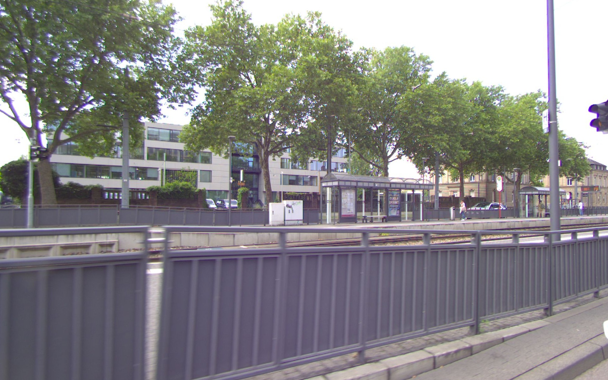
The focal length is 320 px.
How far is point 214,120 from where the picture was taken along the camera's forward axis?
92.2ft

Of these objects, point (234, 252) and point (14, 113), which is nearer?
point (234, 252)

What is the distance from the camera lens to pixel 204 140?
25103 mm

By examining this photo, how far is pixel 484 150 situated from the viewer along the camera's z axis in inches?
1534

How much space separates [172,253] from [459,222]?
17.1m

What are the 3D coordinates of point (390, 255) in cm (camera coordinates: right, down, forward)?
(200, 145, 747)

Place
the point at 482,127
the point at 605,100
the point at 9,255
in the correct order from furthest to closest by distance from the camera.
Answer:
1. the point at 482,127
2. the point at 9,255
3. the point at 605,100

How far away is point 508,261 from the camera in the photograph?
138 inches

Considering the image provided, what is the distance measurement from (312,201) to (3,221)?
31.4m

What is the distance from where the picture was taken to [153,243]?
37.6ft

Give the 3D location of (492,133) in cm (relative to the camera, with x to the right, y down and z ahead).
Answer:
(2232, -641, 3832)

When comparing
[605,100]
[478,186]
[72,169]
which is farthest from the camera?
[478,186]

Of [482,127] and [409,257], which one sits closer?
[409,257]

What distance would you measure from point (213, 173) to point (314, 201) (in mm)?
34847

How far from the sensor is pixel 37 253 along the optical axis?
32.2 feet

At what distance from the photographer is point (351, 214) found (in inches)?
838

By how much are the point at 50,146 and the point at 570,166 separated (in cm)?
6456

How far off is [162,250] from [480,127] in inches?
1491

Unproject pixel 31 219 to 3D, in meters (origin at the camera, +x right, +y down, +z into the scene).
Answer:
(-10.93, 1.14, 13.06)

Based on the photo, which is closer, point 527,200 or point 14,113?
point 14,113

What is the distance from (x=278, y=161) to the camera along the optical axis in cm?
7700

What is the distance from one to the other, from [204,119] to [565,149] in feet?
146

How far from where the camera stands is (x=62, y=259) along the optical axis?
30.8ft
